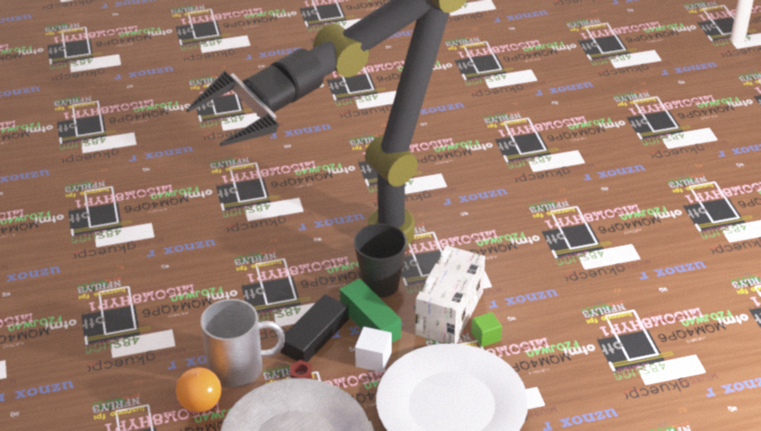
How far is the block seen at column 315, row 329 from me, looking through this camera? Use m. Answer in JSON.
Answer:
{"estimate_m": 2.06}
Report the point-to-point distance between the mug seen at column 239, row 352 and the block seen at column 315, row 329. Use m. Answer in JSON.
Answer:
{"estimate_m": 0.14}
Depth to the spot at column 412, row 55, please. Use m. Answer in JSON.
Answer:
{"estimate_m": 2.05}
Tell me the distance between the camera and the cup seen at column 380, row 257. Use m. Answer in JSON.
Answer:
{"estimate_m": 2.18}
